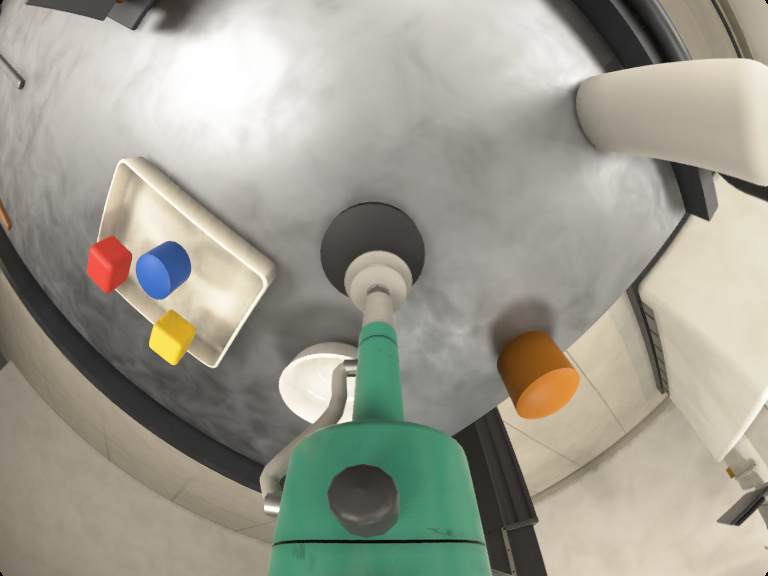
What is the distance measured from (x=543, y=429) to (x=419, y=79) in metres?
2.29

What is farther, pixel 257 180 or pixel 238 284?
pixel 238 284

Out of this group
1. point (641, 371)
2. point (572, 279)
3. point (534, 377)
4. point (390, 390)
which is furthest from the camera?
point (641, 371)

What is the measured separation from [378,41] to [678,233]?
181.0 cm

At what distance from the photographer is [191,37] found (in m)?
0.14

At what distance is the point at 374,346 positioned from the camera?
11.5 centimetres

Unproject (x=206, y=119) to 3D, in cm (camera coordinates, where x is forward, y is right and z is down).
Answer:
(17.1, -14.2, -13.5)

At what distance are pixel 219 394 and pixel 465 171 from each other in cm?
36.1

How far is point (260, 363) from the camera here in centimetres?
27.7

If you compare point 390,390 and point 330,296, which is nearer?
point 390,390

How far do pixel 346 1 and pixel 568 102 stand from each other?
0.19 m

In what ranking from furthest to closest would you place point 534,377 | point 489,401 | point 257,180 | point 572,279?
point 489,401, point 572,279, point 534,377, point 257,180

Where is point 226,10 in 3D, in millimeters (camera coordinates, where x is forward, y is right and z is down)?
(128, -127, -223)

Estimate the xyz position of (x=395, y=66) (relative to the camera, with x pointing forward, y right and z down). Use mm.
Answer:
(163, 8, -158)

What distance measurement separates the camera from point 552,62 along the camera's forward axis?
0.15m

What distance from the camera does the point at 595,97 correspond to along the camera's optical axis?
14.0cm

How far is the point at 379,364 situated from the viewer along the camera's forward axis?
0.10 m

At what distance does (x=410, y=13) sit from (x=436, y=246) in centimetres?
18.9

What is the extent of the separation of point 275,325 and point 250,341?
0.04m

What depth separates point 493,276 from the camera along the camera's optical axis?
238 millimetres

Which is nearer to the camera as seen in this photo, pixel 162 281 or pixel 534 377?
pixel 162 281

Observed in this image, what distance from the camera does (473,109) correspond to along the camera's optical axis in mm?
178

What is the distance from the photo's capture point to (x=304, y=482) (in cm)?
5.1
